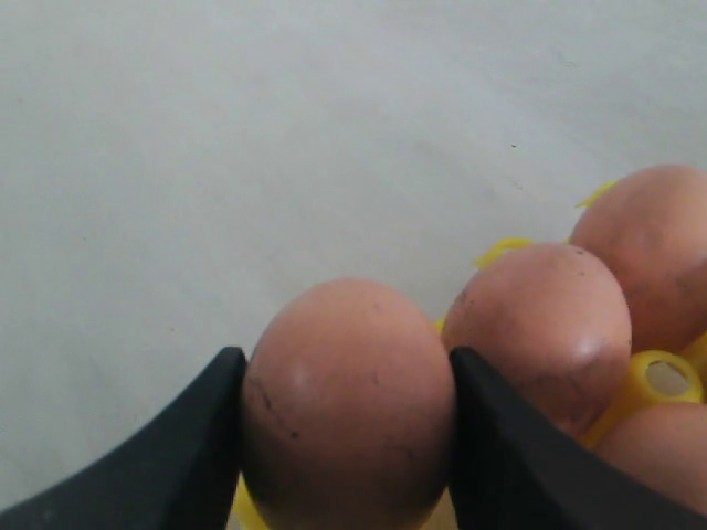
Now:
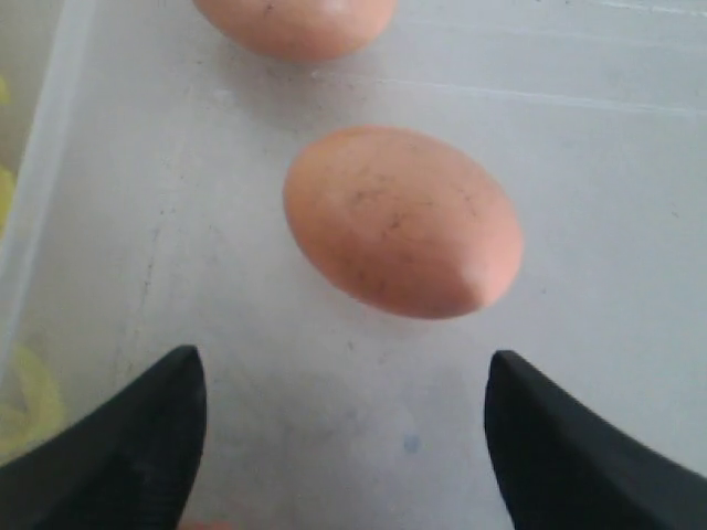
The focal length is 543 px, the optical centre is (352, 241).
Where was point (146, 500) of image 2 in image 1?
on the gripper
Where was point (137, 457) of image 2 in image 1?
on the gripper
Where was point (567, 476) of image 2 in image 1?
on the gripper
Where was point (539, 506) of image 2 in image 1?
on the gripper
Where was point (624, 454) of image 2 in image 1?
on the gripper
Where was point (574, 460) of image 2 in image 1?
on the gripper
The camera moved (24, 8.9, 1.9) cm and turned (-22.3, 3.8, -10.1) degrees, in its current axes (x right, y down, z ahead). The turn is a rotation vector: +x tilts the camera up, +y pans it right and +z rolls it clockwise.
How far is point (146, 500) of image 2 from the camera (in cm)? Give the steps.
Same point in image 1: it moves with the camera, so can't triangulate
Depth by eye ≈ 8.8 cm
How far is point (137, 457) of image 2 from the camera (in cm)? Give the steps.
Same point in image 1: it moves with the camera, so can't triangulate
Depth by eye ≈ 8.4 cm
